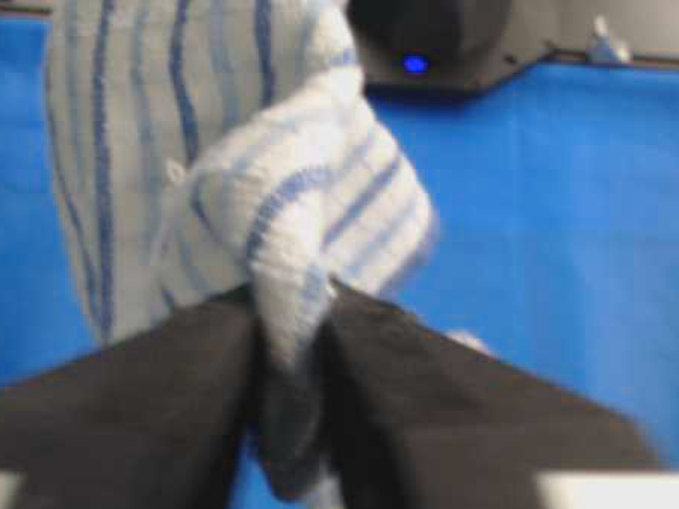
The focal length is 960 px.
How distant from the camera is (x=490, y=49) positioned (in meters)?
0.751

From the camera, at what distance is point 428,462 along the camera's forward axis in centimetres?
8.6

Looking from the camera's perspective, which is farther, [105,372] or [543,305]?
[543,305]

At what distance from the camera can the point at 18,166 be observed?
0.676m

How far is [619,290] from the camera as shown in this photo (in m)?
0.629

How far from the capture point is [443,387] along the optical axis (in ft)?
0.340

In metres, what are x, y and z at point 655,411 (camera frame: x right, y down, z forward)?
(0.182, 0.091, 0.567)

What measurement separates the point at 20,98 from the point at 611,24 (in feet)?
1.578

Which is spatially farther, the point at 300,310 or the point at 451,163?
the point at 451,163

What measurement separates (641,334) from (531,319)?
0.067 meters

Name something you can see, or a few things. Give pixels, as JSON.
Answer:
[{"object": "fabric", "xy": [265, 160]}]

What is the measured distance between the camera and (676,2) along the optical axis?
0.836 metres

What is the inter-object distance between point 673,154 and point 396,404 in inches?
26.42

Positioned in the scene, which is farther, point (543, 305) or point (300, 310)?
point (543, 305)

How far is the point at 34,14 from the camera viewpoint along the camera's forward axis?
79.9 cm

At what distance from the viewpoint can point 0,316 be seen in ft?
1.917

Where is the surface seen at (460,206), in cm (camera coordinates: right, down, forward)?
(8.3, -3.3, 67.2)

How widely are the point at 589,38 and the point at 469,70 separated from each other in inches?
4.88
